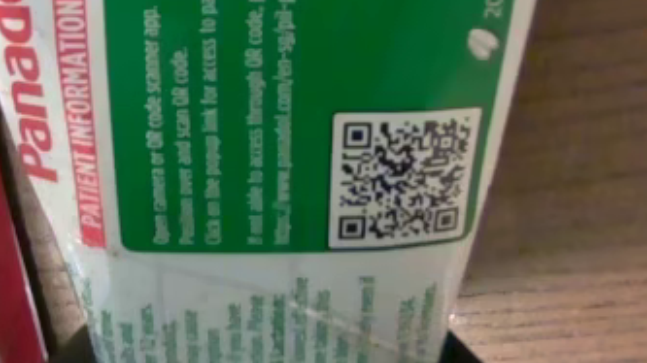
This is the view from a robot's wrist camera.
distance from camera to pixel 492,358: 112 millimetres
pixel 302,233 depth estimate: 63 millimetres
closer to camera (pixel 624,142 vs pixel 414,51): Pixel 414,51
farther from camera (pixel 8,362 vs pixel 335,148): Pixel 8,362
